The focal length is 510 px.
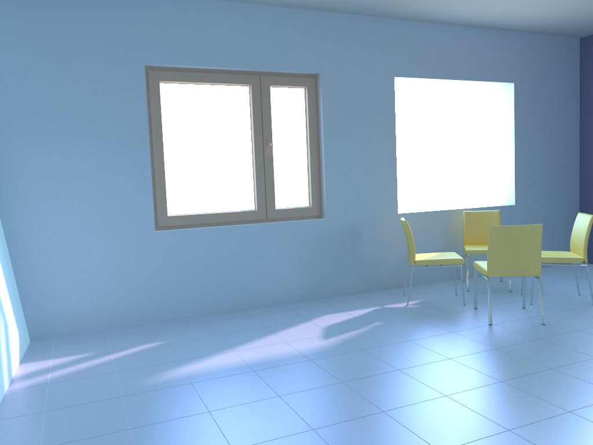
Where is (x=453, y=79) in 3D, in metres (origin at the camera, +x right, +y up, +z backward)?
(1.53, 1.40, -5.01)

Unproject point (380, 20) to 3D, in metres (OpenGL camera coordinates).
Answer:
(0.76, 1.83, -4.64)

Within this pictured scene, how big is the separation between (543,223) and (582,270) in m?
0.62

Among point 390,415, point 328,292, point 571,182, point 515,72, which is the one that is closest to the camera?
point 390,415

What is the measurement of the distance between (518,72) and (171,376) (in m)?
4.59

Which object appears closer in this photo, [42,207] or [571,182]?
[42,207]

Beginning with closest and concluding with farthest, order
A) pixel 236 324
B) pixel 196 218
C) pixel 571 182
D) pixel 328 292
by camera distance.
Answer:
1. pixel 236 324
2. pixel 196 218
3. pixel 328 292
4. pixel 571 182

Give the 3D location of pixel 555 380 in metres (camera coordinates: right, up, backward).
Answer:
(1.31, -0.80, -2.59)

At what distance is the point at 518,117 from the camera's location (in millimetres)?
5373

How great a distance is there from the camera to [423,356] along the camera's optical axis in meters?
3.01

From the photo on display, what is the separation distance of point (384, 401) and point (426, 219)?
283 centimetres

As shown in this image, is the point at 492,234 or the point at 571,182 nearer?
the point at 492,234

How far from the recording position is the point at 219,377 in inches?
111

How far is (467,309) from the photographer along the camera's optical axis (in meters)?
4.01

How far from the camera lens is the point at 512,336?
10.9 feet

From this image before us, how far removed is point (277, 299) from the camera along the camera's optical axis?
4.39 metres

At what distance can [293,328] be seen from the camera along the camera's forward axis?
12.2ft

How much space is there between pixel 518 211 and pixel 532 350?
2735 millimetres

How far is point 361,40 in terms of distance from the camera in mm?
4579

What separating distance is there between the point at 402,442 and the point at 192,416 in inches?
37.3

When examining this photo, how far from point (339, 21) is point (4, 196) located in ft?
9.88

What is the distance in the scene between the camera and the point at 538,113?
5489mm

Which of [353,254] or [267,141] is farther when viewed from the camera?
[353,254]
